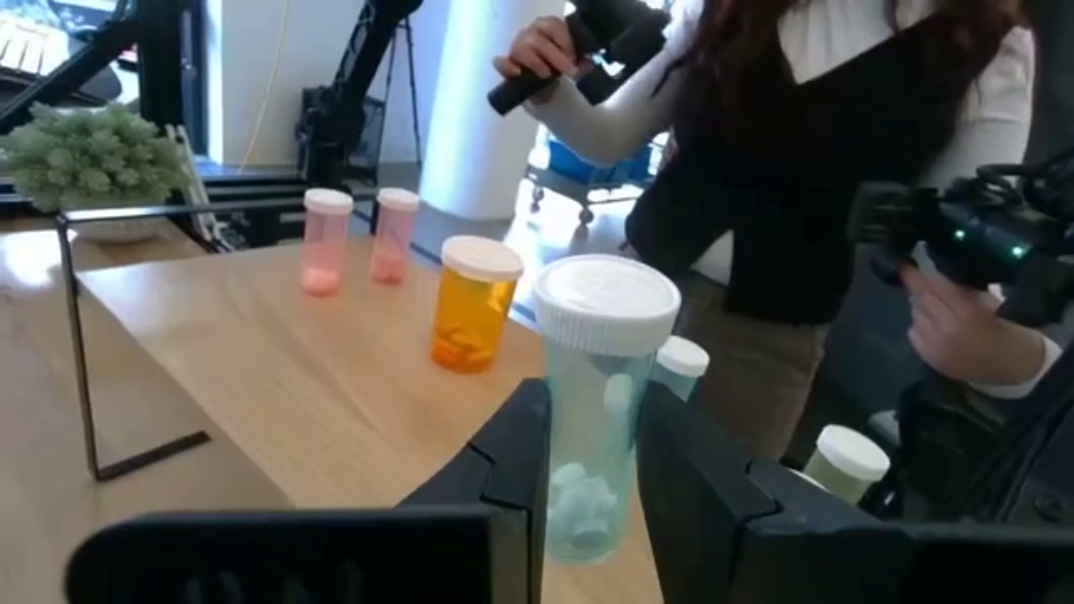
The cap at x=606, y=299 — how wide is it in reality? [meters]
about 0.024 meters

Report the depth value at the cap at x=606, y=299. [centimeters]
about 9.3 centimeters

